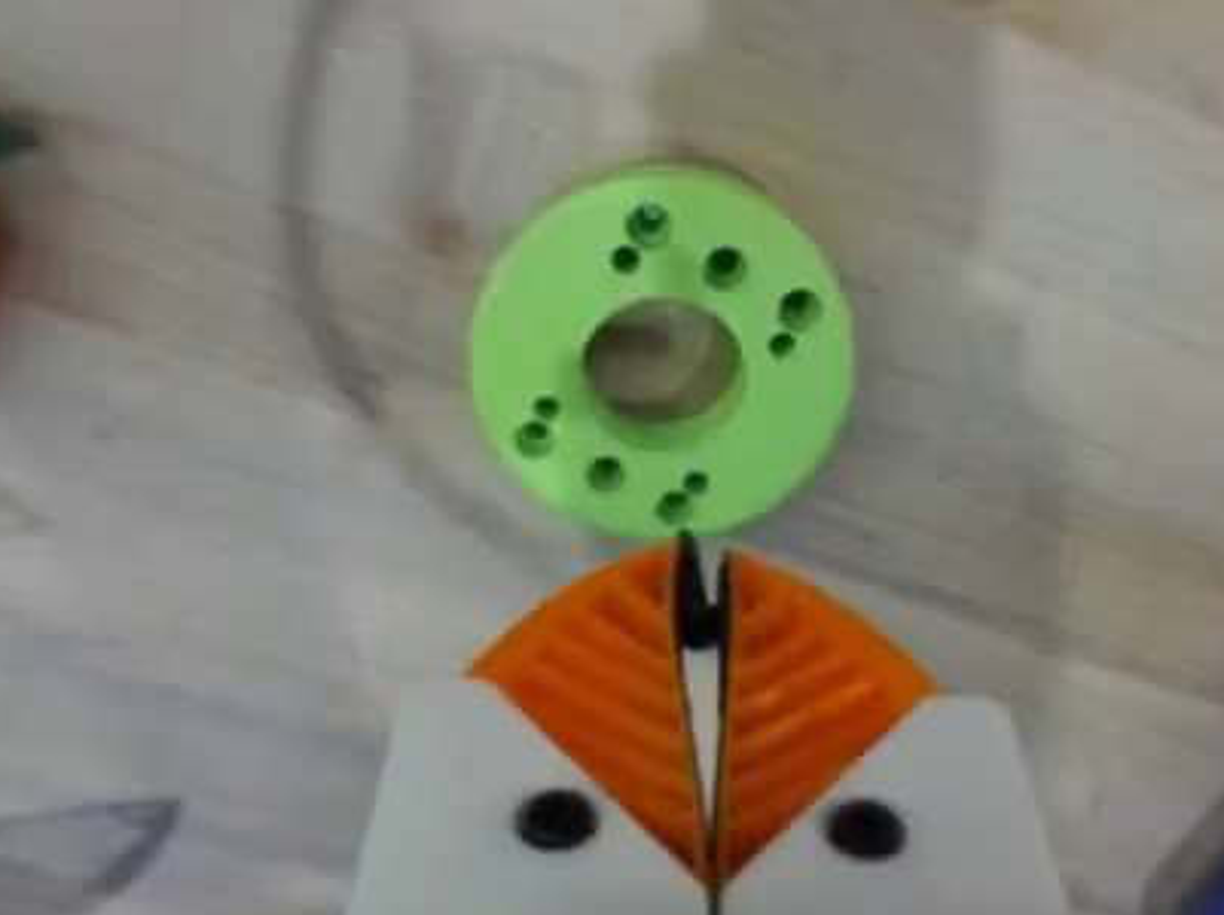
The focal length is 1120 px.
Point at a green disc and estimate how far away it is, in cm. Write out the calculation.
Position in the image: (663, 242)
Endpoints: (474, 369), (851, 332)
Span in pixels = √((851 − 474)² + (369 − 332)²) = 379 px
Real span ≈ 8.5 cm
Distance from the camera = focal length × real span / span in pixels = 1120 × 8.5 / 379 = 25.1 cm
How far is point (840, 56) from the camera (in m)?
0.240
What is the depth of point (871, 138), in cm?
24.9
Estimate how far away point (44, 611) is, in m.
0.307
